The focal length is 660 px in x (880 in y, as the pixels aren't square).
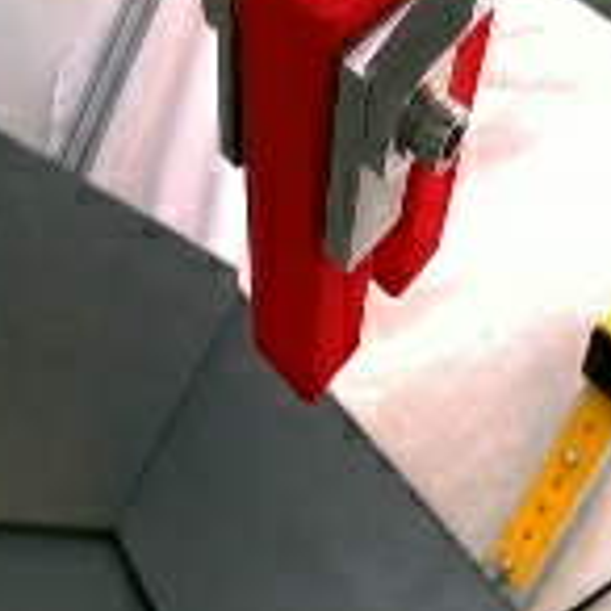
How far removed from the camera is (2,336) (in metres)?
0.438

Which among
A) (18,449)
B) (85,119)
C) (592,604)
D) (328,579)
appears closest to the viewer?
(18,449)

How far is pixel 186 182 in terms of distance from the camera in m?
0.880

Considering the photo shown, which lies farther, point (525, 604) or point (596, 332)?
point (525, 604)

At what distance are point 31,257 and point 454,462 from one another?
385 mm

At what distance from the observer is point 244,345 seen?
0.613 meters

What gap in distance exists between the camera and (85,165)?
97.4cm

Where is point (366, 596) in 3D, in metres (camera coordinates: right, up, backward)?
(0.043, -0.155, -0.468)

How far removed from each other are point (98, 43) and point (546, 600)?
2.721 feet

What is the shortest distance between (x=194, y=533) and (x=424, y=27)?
0.438m

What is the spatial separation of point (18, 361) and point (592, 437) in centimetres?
42.7

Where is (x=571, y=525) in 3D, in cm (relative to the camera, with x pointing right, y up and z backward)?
(20.8, -13.0, -52.5)

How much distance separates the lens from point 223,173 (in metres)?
0.849

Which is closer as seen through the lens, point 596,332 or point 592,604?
point 596,332

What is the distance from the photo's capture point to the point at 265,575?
1.564 ft

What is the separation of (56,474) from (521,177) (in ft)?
1.563

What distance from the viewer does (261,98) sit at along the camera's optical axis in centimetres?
13.3

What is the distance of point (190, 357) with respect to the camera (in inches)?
23.17

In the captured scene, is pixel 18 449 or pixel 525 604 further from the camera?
pixel 525 604

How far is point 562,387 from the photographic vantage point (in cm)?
57.3

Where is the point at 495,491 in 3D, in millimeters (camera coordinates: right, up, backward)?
(166, -122, -582)

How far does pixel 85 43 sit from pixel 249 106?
956mm

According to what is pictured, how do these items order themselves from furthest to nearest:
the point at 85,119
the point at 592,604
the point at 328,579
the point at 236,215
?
1. the point at 85,119
2. the point at 236,215
3. the point at 592,604
4. the point at 328,579
